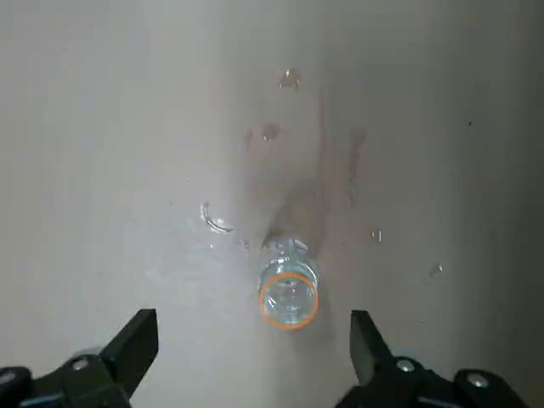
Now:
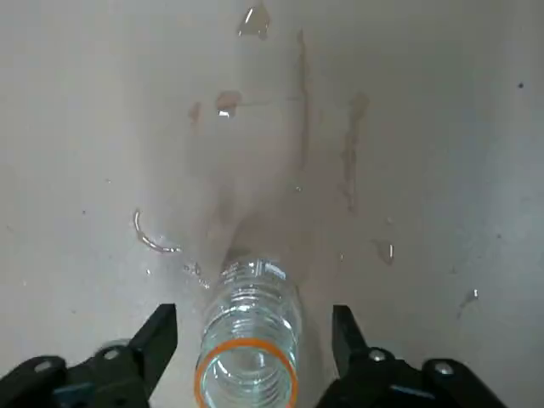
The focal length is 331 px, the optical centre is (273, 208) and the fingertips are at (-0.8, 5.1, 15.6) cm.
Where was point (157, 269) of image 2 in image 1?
[219, 244]
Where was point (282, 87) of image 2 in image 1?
[308, 122]
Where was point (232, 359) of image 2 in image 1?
[281, 286]
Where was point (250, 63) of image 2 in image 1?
[286, 105]
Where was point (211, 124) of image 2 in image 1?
[259, 146]
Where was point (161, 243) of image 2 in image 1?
[222, 226]
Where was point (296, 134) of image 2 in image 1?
[316, 153]
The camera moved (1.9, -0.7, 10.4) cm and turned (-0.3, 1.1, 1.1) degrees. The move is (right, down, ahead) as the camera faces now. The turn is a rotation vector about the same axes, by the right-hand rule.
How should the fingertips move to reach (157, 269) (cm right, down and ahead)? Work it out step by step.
In image 1: (219, 244)
Lens distortion: small
Corrected for the turn = (219, 244) rotated by (0.3, -1.1, -1.1) degrees = (213, 243)
Parallax in x = 213 − 157 = 56 px
Pixels from centre = 213 − 273 = -60 px
Depth = (focal length × move right − pixels from centre × move ahead) / parallax = (331 × 1.9 − (-60) × 10.4) / 56 = (628.9 − (-624)) / 56 = 1252.9 / 56 = 22.4 cm
Right of the camera = (x − centre x) × depth / focal length = (157 − 273) × 22.4 / 331 = -7.9 cm
Down from the camera = (y − centre y) × depth / focal length = (269 − 208) × 22.4 / 331 = 4.1 cm
From the fingertips = (right, down, depth) − fingertips = (-7.9, 4.1, 22.4) − (-0.8, 5.1, 15.6) = (-7.1, -1.0, 6.8) cm
Would the fingertips close on that exact spot? no
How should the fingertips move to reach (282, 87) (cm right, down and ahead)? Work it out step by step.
In image 1: (308, 122)
Lens distortion: small
Corrected for the turn = (308, 122) rotated by (0.3, -1.1, -1.1) degrees = (300, 120)
Parallax in y = 120 − 87 = 33 px
Pixels from centre = 120 − 208 = -88 px
Depth = (focal length × move down − pixels from centre × move ahead) / parallax = (331 × (-0.7) − (-88) × 10.4) / 33 = (-231.7 − (-915.2)) / 33 = 683.5 / 33 = 20.7 cm
Right of the camera = (x − centre x) × depth / focal length = (282 − 273) × 20.7 / 331 = 0.6 cm
Down from the camera = (y − centre y) × depth / focal length = (87 − 208) × 20.7 / 331 = -7.6 cm
From the fingertips = (right, down, depth) − fingertips = (0.6, -7.6, 20.7) − (-0.8, 5.1, 15.6) = (1.4, -12.7, 5.1) cm
Would the fingertips close on that exact spot? no
